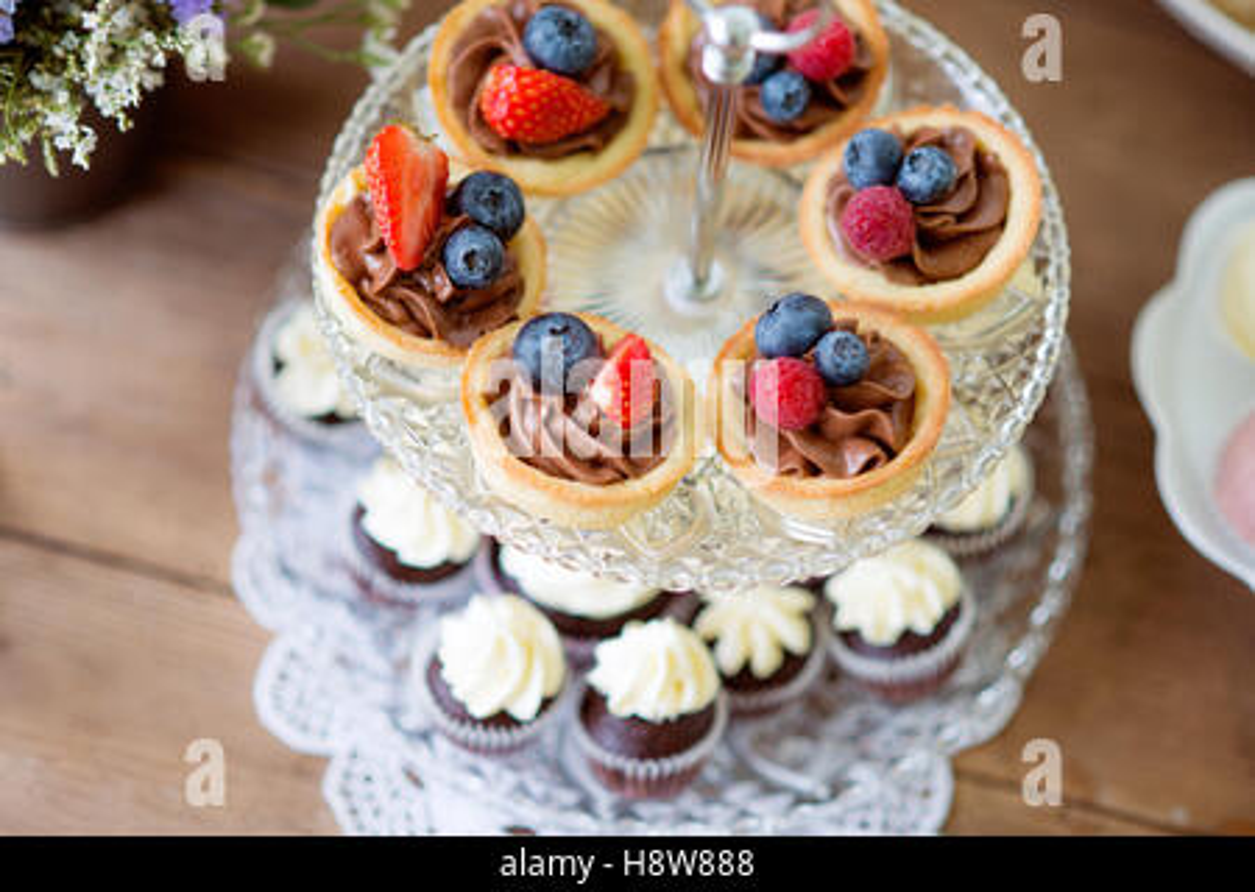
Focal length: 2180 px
The blueberry at pixel (556,352) lies at roughly 60.3 cm from the camera.
A string stretched from the white frosting swirl at pixel (573,586) to the blueberry at pixel (556,352) would measure 12.0 cm.
From the camera's viewpoint, the farther of the surface at (291,689) and the fresh strawberry at pixel (405,190) is the surface at (291,689).
Seen from the camera, the dark brown cupcake liner at pixel (651,767) lies at a depth of 68.1 cm.
For the surface at (779,444) versus the surface at (1100,232), closer to the camera is the surface at (779,444).
Measured from the camera, the white frosting swirl at pixel (573,586) is 69.9 cm away.
The distance from the camera to the tartlet pastry shell at pixel (938,291) is 64.3 cm.
